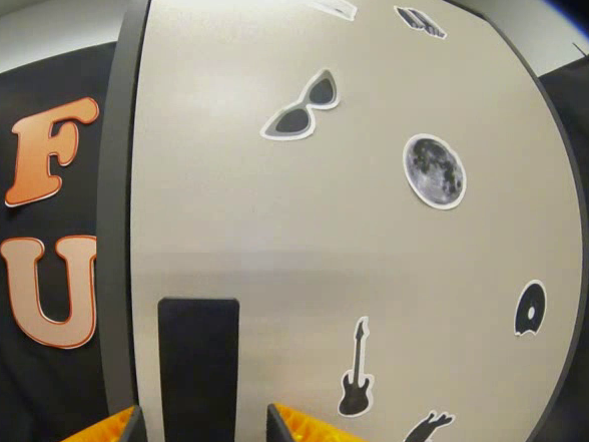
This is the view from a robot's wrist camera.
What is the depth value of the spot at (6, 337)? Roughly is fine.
It's about 51 centimetres away.

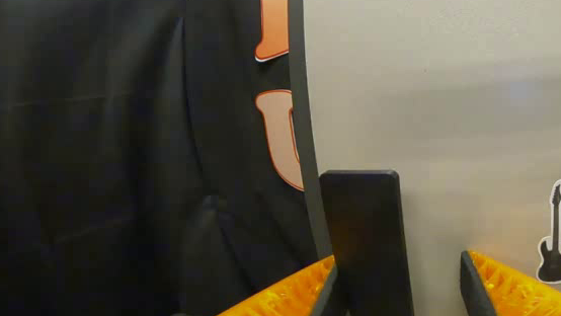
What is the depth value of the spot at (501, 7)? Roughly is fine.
It's about 9 centimetres away.

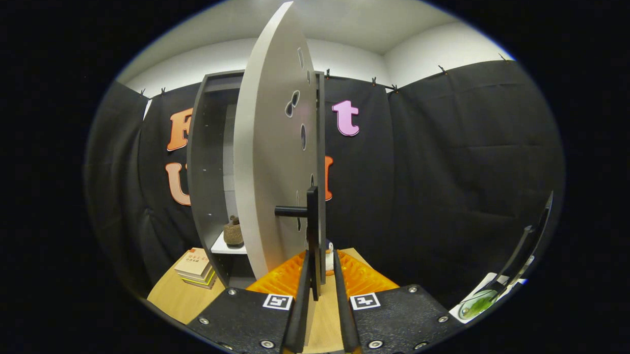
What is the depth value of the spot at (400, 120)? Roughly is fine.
It's about 104 centimetres away.

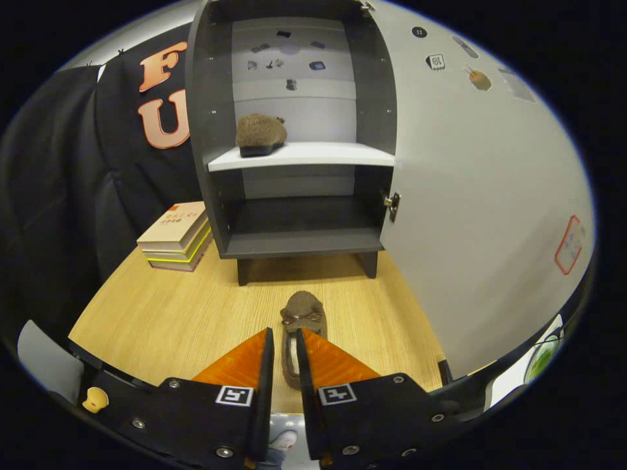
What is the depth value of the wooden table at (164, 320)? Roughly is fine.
It's about 36 centimetres away.

